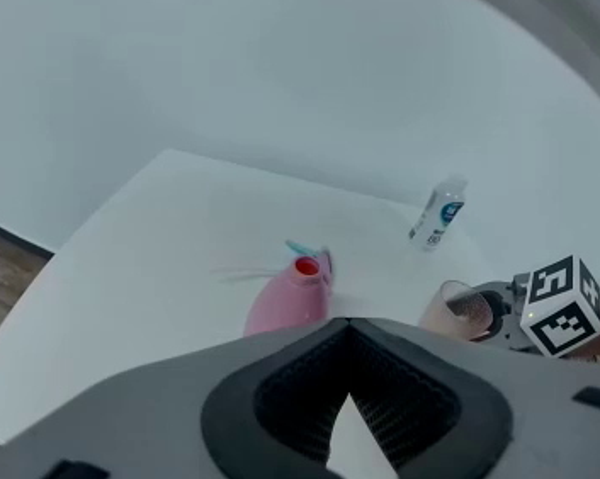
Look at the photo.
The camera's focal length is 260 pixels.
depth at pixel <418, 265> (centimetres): 47.3
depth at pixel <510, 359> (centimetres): 5.9
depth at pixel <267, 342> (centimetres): 9.2
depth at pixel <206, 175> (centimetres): 53.7
